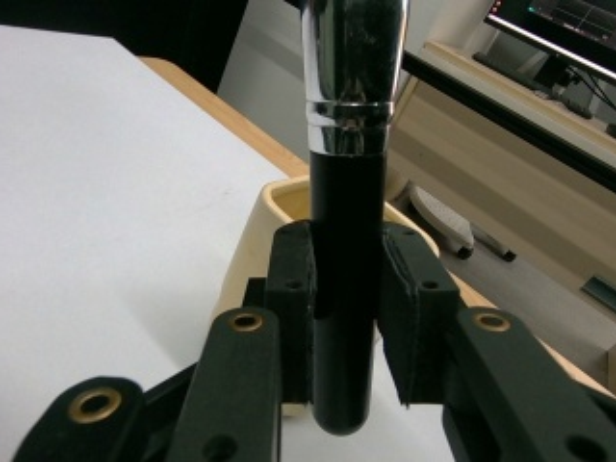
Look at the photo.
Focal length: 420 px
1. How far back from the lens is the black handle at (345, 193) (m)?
roughly 0.08 m
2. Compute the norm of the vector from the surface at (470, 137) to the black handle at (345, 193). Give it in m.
roughly 1.35 m
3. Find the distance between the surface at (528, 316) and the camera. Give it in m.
roughly 1.64 m
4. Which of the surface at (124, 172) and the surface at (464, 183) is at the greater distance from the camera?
the surface at (464, 183)
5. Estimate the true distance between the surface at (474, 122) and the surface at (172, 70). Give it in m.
roughly 0.97 m
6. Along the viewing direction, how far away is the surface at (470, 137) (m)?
roughly 1.31 m
